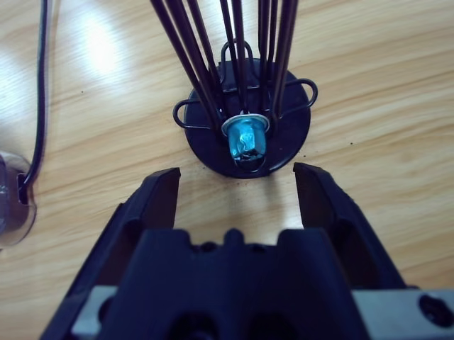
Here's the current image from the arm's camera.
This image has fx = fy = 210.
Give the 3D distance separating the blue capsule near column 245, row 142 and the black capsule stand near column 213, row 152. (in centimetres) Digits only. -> 4.5
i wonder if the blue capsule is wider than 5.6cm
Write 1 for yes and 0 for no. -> 0
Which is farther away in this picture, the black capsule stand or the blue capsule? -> black capsule stand
